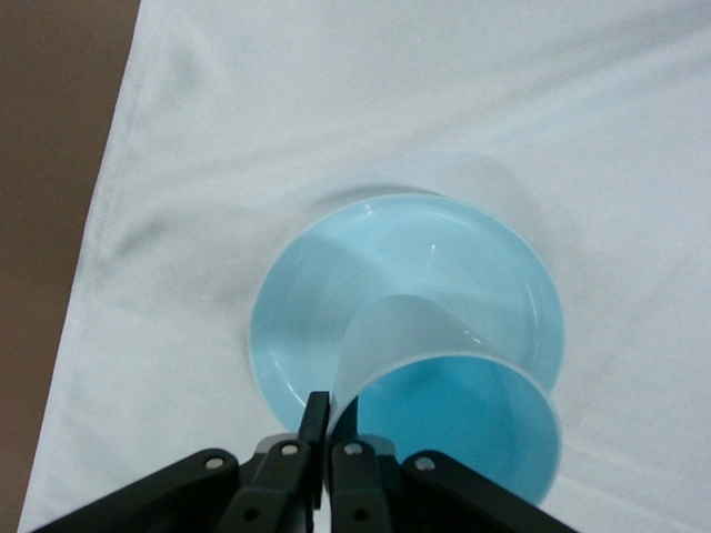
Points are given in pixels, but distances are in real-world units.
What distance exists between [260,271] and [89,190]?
0.109 m

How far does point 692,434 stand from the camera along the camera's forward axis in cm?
28.2

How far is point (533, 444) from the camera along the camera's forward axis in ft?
0.550

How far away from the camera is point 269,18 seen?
21.9 cm

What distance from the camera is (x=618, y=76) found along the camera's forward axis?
22.1 centimetres

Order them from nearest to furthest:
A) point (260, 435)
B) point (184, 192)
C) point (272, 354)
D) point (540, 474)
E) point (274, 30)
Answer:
point (540, 474)
point (274, 30)
point (184, 192)
point (272, 354)
point (260, 435)

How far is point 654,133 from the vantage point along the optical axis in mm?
229

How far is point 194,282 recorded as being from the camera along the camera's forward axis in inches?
10.30

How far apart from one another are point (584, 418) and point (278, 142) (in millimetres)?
259

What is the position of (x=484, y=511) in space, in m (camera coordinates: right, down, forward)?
(0.027, 0.052, 0.092)

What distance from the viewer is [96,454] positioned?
303 mm

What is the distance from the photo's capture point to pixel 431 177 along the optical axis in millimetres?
239

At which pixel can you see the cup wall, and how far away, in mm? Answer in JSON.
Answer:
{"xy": [444, 389], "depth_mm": 232}

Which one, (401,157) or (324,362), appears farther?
(324,362)

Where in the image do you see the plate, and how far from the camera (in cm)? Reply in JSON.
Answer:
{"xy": [323, 290], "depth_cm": 25.6}

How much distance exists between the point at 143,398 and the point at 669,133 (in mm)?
354

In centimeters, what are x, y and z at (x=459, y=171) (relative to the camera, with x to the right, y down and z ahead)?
(5.5, -5.5, 23.7)

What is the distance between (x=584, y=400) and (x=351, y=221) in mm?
190

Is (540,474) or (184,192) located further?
(184,192)
